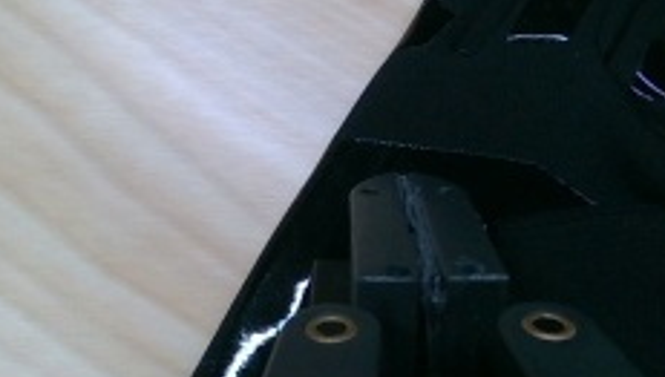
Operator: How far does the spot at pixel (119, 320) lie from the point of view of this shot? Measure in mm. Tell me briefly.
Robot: Depth: 113 mm.
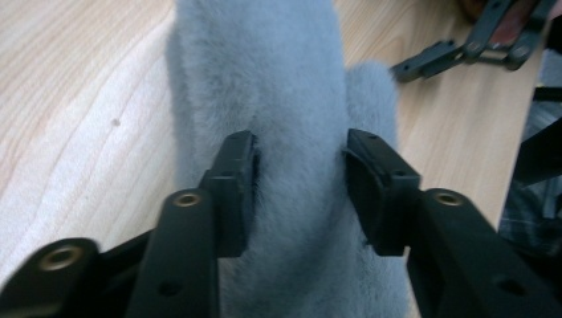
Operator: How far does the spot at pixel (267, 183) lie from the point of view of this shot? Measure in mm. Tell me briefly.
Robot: Depth: 101 mm.
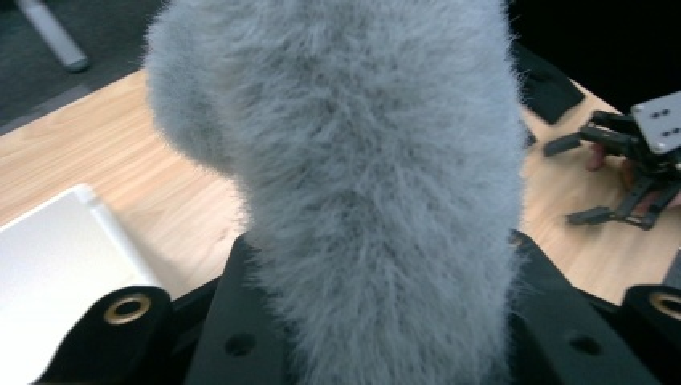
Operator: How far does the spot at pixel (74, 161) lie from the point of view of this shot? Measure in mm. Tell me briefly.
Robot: Depth: 369 mm.
